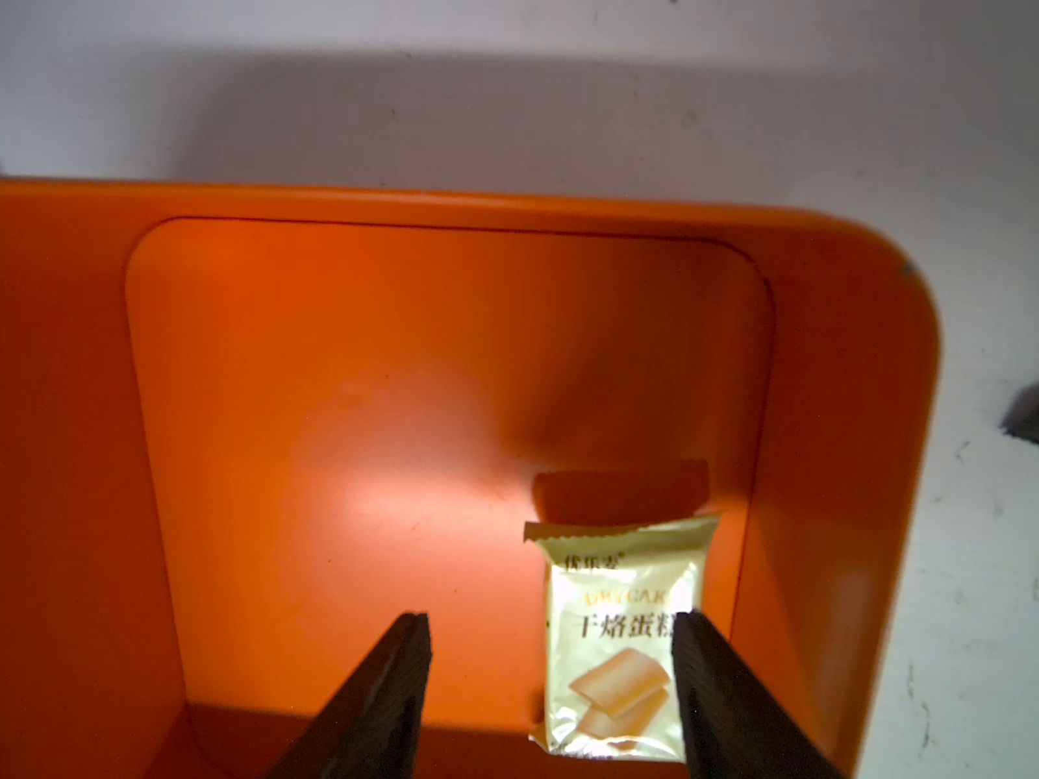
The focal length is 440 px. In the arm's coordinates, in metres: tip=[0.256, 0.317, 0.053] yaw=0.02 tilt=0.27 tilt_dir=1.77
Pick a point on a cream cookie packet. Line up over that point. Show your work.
Cream cookie packet: pixel (625, 607)
Where the gripper would land: (553, 563)
Error right in the picture ≈ 0.020 m
Error up in the picture ≈ -0.011 m
Picture right, in the arm's axes = (cos(yaw), sin(yaw)) = (cos(0.02), sin(0.02)) = (1.000, 0.020)
Picture up, in the arm's axes = (-sin(yaw), cos(yaw)) = (-0.020, 1.000)
Move = error right * picture right + error up * picture up = 0.020 * (1.000, 0.020) + (-0.011) * (-0.020, 1.000) = (0.020, -0.011) m
New position = tip + move = (0.256, 0.317) + (0.020, -0.011) = (0.276, 0.306) m
Distance to move = sqrt(0.020^2 + (-0.011)^2) = 0.023 m
Lined up to begin with (within 0.02 m)? 0.023 >= 0.02, so no
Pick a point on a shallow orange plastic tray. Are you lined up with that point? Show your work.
Shallow orange plastic tray: pixel (394, 417)
Where the gripper would land: (553, 563)
Error right in the picture ≈ -0.047 m
Error up in the picture ≈ 0.034 m
Picture right, in the arm's axes = (cos(yaw), sin(yaw)) = (cos(0.02), sin(0.02)) = (1.000, 0.020)
Picture up, in the arm's axes = (-sin(yaw), cos(yaw)) = (-0.020, 1.000)
Move = error right * picture right + error up * picture up = -0.047 * (1.000, 0.020) + 0.034 * (-0.020, 1.000) = (-0.048, 0.033) m
New position = tip + move = (0.256, 0.317) + (-0.048, 0.033) = (0.208, 0.350) m
Distance to move = sqrt((-0.048)^2 + 0.033^2) = 0.058 m
Lined up (within 0.02 m)? 0.058 >= 0.02, so no
